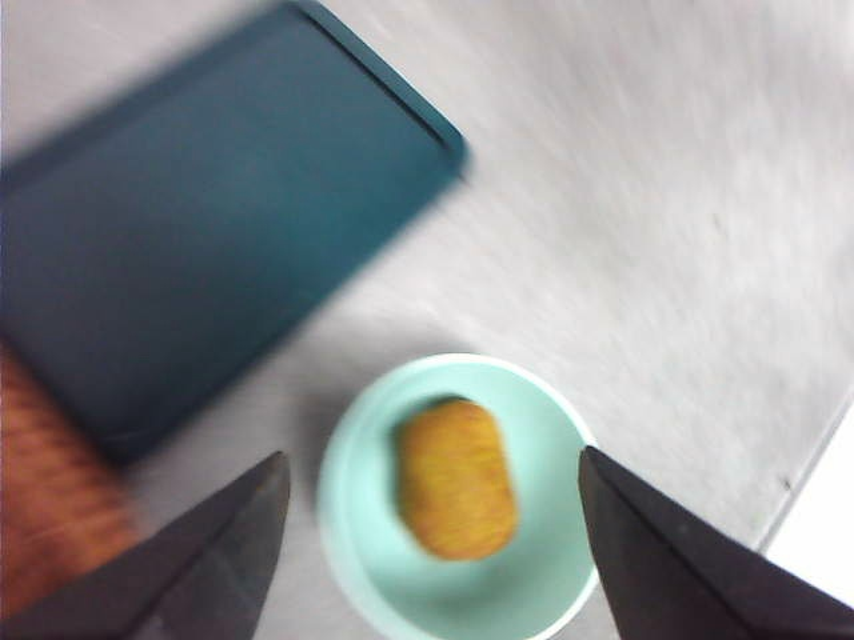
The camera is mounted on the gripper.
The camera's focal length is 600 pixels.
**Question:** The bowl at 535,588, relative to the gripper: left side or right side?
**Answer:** Right

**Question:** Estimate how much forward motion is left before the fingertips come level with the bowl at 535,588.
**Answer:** 10.8 cm

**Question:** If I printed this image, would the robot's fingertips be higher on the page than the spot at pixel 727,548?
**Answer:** Yes

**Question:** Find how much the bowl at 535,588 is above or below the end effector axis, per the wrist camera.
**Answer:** Down: 13.6 cm

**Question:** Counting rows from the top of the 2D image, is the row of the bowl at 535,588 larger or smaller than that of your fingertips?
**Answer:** Larger

